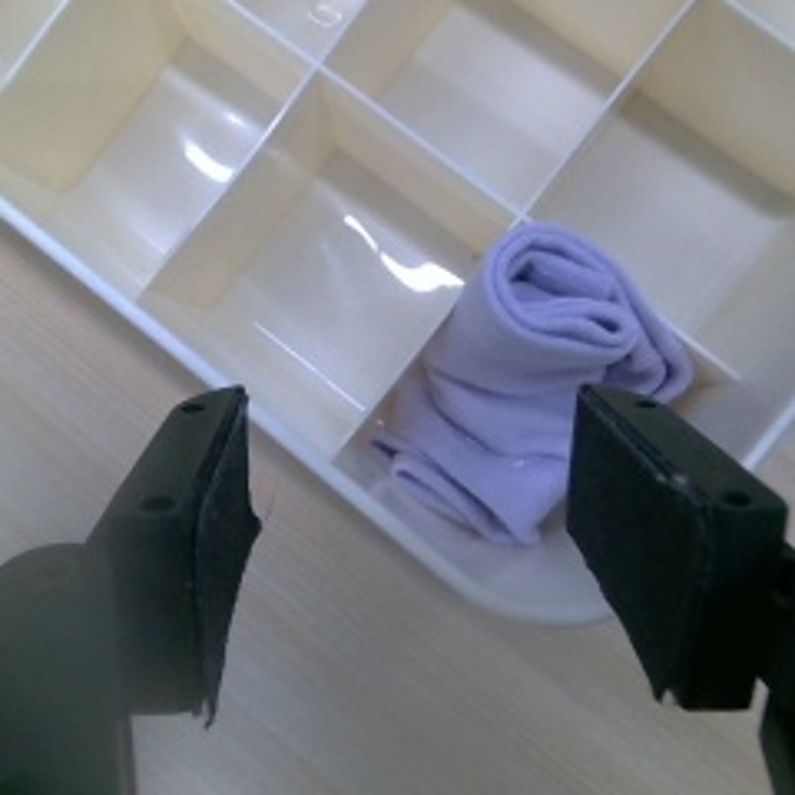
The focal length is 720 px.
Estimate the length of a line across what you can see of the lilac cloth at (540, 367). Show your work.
Physical size ≈ 6.7 cm
Endpoints: (416, 494), (627, 279)
Size in pixels = sqrt((627 - 416)^2 + (494 - 279)^2) = 301 px
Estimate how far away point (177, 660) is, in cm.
7.3
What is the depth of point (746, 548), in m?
0.068
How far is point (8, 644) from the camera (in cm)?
5.9
